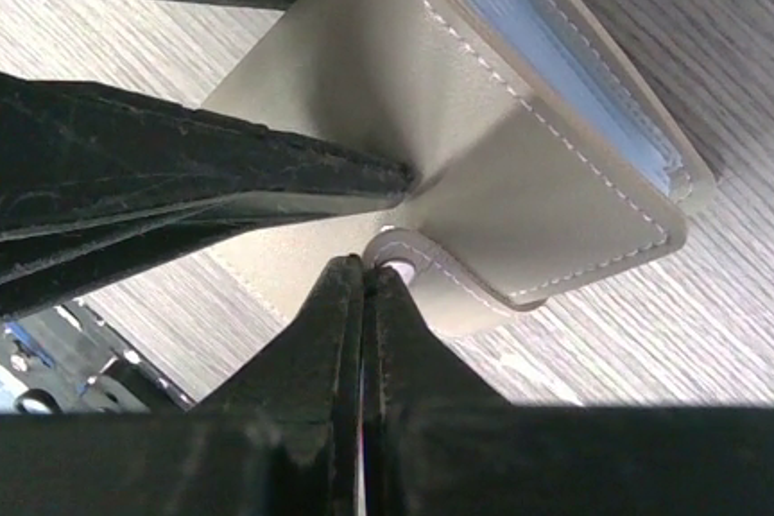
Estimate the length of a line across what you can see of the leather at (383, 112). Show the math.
Real size ≈ 7.0 cm
Edge pixels: (285, 14), (563, 291)
Size in pixels = √((563 - 285)² + (291 - 14)²) = 392 px
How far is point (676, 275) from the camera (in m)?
0.161
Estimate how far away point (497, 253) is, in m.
0.143
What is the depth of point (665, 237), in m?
0.125
